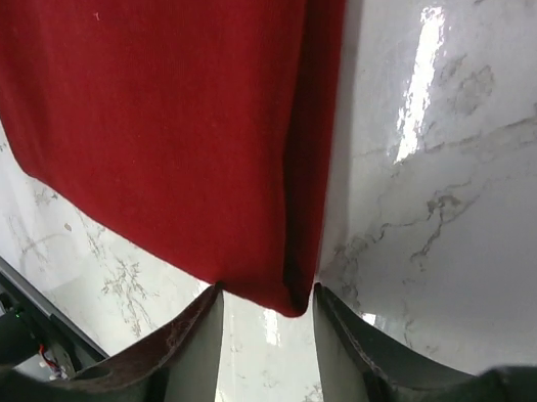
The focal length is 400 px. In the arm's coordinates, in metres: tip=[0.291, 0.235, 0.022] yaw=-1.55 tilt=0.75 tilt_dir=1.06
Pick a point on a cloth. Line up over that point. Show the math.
Cloth: pixel (174, 112)
Where the gripper would land: (271, 293)
Error right in the image ≈ -0.036 m
Error up in the image ≈ 0.063 m
Image right, in the arm's axes = (cos(yaw), sin(yaw)) = (cos(-1.55), sin(-1.55)) = (0.021, -1.000)
Image up, in the arm's axes = (-sin(yaw), cos(yaw)) = (1.000, 0.021)
Move = error right × image right + error up × image up = -0.036 × (0.021, -1.000) + 0.063 × (1.000, 0.021) = (0.062, 0.037) m
Goal = tip + move = (0.291, 0.235) + (0.062, 0.037) = (0.353, 0.272) m
Distance to move = √(0.062² + 0.037²) = 0.072 m
Lined up to begin with (within 0.02 m)? 0.072 ≥ 0.02, so no
